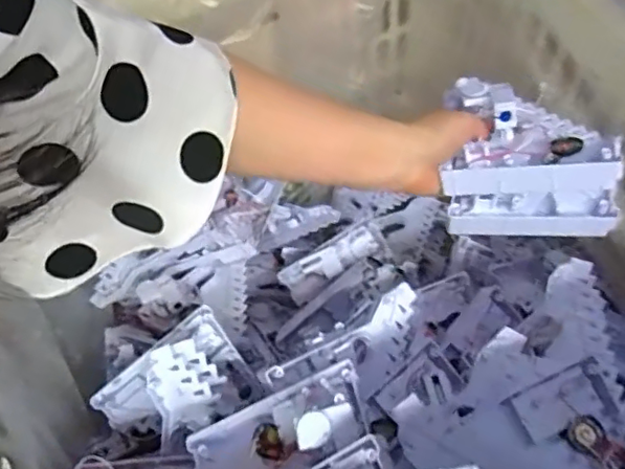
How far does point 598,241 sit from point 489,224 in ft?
0.578

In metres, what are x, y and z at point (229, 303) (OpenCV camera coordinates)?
(-0.092, 0.076, 0.690)

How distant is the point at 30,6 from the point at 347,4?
0.460m

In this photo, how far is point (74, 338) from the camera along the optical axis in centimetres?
66.7

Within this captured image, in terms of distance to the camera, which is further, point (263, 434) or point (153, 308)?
point (153, 308)

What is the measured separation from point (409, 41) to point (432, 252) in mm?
288

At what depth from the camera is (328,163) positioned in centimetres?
44.0

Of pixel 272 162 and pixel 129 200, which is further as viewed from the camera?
pixel 272 162

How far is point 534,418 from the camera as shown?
43.6cm

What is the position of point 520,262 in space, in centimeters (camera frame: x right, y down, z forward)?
(22.7, 3.0, 67.0)

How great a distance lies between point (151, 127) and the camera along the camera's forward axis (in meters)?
0.352

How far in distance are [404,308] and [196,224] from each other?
0.238m

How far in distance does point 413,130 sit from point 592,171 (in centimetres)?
13.9

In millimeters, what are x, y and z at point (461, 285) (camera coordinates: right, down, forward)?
(152, 52, 630)

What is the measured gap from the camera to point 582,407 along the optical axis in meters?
0.436

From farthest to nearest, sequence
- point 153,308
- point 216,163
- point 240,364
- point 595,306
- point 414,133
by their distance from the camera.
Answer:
point 153,308 → point 240,364 → point 595,306 → point 414,133 → point 216,163

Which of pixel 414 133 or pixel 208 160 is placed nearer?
pixel 208 160

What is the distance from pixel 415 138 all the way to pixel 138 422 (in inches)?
14.22

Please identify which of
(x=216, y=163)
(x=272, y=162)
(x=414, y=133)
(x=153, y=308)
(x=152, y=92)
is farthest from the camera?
(x=153, y=308)

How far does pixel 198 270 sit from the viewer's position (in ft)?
2.348

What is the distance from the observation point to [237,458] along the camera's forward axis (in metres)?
0.461

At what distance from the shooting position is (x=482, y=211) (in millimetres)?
525

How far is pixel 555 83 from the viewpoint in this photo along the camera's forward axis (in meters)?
0.601
